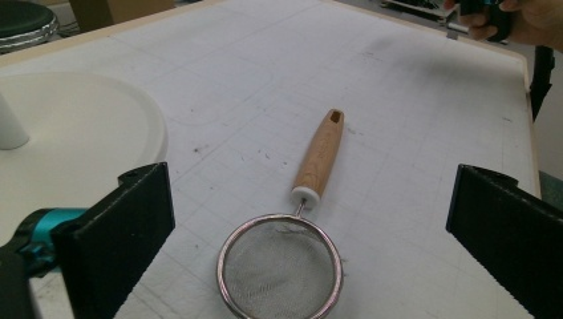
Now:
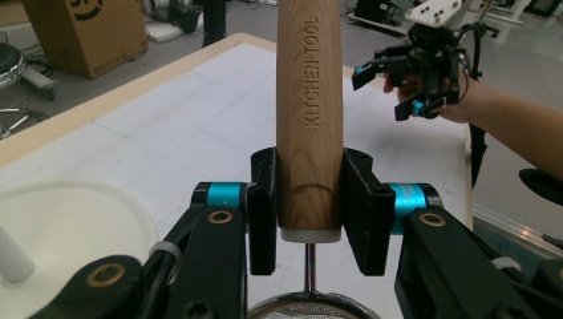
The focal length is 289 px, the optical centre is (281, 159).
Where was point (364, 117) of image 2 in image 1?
[403, 50]
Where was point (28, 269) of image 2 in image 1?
[22, 140]
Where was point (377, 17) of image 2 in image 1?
[412, 1]
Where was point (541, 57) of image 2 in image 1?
out of view
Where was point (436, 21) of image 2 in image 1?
out of view
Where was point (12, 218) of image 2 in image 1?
[13, 98]
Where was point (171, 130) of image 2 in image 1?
[190, 48]
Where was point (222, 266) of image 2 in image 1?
on the gripper
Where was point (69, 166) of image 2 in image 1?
[80, 68]
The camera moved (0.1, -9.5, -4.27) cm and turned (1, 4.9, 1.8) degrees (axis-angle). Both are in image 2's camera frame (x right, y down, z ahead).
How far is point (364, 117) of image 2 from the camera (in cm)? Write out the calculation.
In image 1: (403, 50)
Lens distortion: small
Corrected for the turn = (403, 50) rotated by (-1, -4.9, -1.8) degrees = (371, 56)
Shift in y = 56 - 117 = -61 px
Pixels from centre = 56 - 159 = -103 px
Depth = (focal length · move down - pixels from centre · move ahead) / shift = (289 · (-9.5) - (-103) · (-4.27)) / (-61) = (-2745.5 - 439.81) / (-61) = -3185.31 / (-61) = 52.2 cm
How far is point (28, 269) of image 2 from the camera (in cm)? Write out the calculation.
In image 1: (22, 140)
Lens distortion: small
Corrected for the turn = (22, 140) rotated by (-1, -4.9, -1.8) degrees = (-27, 153)
Shift in y = 153 - 269 = -116 px
Pixels from centre = 153 - 159 = -6 px
Depth = (focal length · move down - pixels from centre · move ahead) / shift = (289 · (-9.5) - (-6) · (-4.27)) / (-116) = (-2745.5 - 25.62) / (-116) = -2771.12 / (-116) = 23.9 cm
